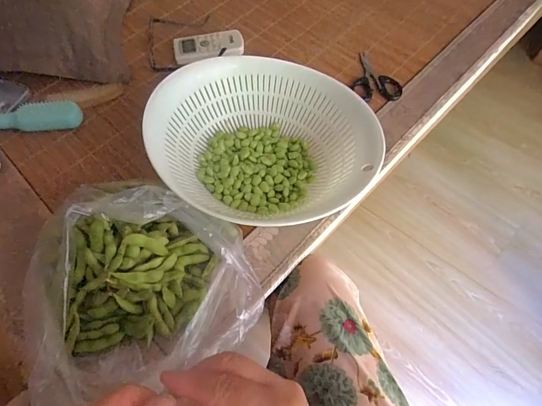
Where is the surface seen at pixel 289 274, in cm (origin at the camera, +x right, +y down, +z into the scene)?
(2.4, 9.7, 46.5)

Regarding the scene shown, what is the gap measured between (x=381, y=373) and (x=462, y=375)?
22.50 inches

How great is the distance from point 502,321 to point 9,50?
1.211 meters

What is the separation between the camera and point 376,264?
94.8 cm

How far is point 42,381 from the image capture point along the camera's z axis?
0.313m

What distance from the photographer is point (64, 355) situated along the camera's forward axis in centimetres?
33.1

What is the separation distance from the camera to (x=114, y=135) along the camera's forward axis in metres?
0.528

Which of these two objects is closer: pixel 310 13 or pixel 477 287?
pixel 310 13

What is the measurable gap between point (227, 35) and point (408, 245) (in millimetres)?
715

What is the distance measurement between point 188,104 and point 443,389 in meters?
0.835

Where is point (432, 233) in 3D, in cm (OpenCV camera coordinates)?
(45.2, 8.7, 101.4)

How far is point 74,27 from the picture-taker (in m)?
0.578

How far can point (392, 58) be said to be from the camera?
0.617 meters

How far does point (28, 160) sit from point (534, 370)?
3.704 feet

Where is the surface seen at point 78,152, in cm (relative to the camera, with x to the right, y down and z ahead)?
(-29.8, -7.9, 50.5)

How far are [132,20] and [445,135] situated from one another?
0.976 metres

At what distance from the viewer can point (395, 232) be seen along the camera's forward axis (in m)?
0.989

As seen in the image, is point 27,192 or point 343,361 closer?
point 343,361

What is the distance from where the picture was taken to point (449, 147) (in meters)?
1.148

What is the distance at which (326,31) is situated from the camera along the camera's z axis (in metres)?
0.653

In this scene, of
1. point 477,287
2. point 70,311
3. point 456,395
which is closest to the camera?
point 70,311

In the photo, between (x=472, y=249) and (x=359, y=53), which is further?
(x=472, y=249)

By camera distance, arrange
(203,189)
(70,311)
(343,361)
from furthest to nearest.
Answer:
(203,189), (343,361), (70,311)
